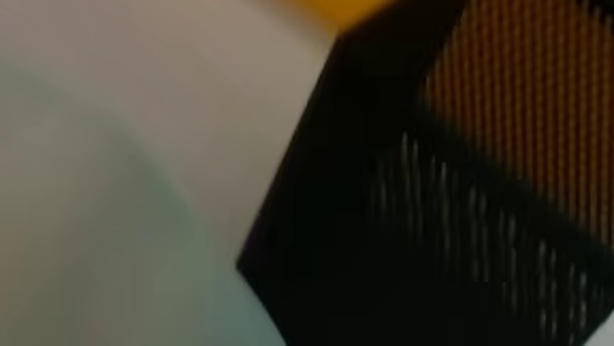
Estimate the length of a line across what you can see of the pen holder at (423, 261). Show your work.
Physical span ≈ 7.0 cm
Edge pixels: (311, 98), (599, 322)
Apparent span = √((599 − 311)² + (322 − 98)²) = 365 px
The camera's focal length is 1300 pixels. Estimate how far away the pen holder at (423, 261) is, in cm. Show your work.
Depth = focal length × physical span / apparent span = 1300 × 7.0 / 365 = 24.9 cm
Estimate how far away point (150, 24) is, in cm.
39.9
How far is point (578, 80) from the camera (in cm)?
30.1
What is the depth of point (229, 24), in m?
0.411
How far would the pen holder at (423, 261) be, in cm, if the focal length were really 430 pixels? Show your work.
Depth = focal length × physical span / apparent span = 430 × 7.0 / 365 = 8.2 cm
